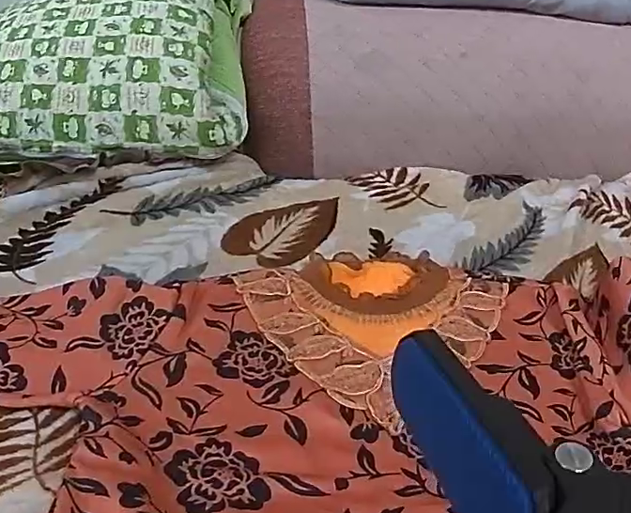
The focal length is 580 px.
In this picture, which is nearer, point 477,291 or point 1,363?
point 1,363

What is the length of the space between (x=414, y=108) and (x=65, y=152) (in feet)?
1.60

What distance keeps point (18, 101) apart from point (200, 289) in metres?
0.38

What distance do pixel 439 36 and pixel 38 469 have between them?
76.0 cm

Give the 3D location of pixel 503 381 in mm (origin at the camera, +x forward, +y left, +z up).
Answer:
(505, -178, -116)

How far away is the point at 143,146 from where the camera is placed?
2.291 ft

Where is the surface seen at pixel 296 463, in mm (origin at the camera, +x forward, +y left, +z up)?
(422, 7, -157)

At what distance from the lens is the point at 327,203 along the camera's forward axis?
737 mm

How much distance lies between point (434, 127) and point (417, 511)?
56.0 cm

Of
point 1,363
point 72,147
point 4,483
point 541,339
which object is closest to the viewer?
point 4,483

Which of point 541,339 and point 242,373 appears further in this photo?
point 541,339

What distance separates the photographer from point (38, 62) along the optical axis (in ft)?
2.22

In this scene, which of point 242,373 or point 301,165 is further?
point 301,165

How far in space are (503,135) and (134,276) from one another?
1.833 ft

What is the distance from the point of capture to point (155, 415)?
441 mm

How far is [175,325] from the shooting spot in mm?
518

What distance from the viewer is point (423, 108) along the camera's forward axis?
79.8 centimetres

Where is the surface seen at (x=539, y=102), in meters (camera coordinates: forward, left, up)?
(0.807, -0.350, 0.211)

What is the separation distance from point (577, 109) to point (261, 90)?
495mm

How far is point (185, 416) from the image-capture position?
1.463ft

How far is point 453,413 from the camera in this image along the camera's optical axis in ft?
0.33

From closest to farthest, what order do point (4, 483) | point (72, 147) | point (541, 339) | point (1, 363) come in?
1. point (4, 483)
2. point (1, 363)
3. point (541, 339)
4. point (72, 147)

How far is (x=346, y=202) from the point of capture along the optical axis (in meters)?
0.74
